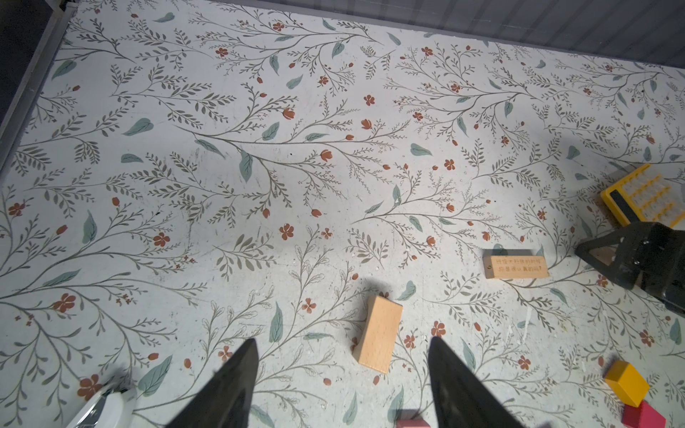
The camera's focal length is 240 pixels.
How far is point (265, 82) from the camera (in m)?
0.330
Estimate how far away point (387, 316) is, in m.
0.236
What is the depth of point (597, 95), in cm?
42.6
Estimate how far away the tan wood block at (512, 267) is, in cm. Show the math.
Physical size ~ 8.0 cm
Edges: (484, 267), (547, 267)
Size in the image = 547 - 484 = 63 px
Depth = focal length * physical size / size in the image = 240 * 8.0 / 63 = 30.5 cm
